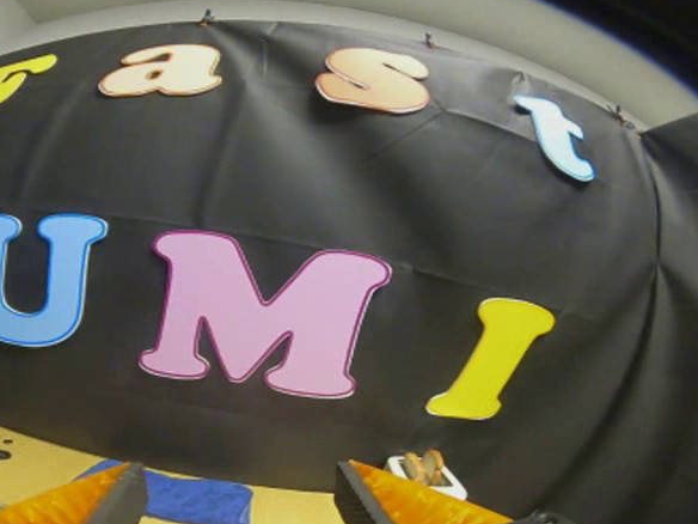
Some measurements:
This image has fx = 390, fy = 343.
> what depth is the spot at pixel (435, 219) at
27.6 in.
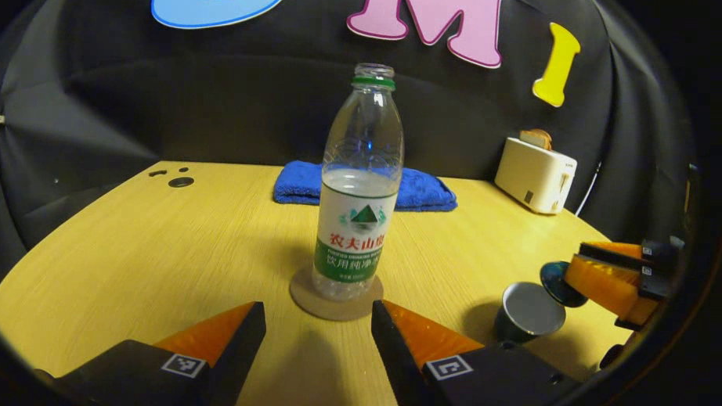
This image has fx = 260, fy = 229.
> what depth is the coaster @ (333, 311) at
8.4 in.
